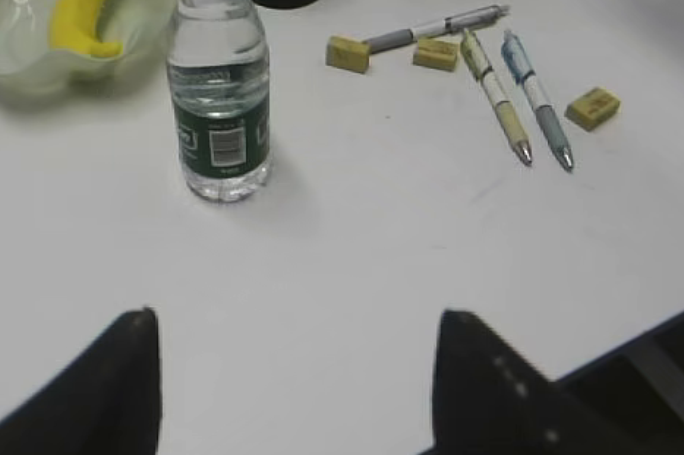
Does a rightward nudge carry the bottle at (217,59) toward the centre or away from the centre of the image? Toward the centre
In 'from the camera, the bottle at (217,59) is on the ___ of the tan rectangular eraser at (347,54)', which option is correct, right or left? Left
